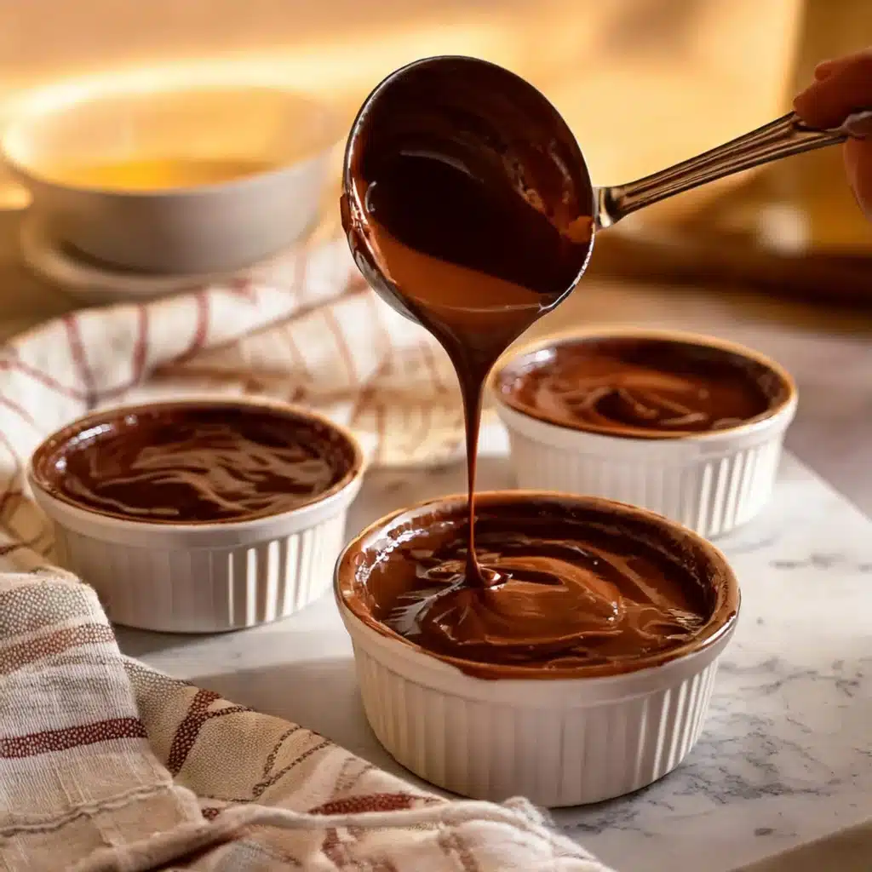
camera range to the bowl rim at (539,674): 480 millimeters
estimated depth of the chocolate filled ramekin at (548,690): 480 millimeters
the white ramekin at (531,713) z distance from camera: 485 millimeters
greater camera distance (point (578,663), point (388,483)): Point (388,483)
